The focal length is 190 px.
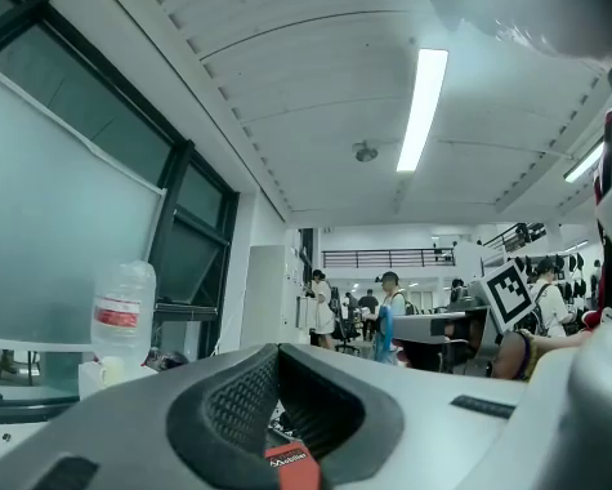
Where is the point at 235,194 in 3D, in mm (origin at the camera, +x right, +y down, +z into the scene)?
(-905, -675, 2379)

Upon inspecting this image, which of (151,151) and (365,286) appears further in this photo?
(365,286)

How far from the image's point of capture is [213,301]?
188.9 cm

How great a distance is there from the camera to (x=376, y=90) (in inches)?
55.56

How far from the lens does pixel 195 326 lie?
6.044 feet

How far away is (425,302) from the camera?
570.5 centimetres

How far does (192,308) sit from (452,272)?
6.43 meters

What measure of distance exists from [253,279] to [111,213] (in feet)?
4.64

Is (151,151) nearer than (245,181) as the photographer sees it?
Yes

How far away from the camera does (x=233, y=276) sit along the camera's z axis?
200.7 centimetres

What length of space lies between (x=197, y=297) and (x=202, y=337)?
1.489 feet

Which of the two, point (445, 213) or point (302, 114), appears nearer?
point (302, 114)

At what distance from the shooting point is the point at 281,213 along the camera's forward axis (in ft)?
10.47

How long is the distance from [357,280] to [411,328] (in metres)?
5.42

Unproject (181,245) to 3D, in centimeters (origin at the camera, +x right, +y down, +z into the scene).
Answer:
(-114.3, -0.2, 156.2)

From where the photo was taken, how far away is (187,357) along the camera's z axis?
67.47 inches

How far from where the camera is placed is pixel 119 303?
0.51 metres
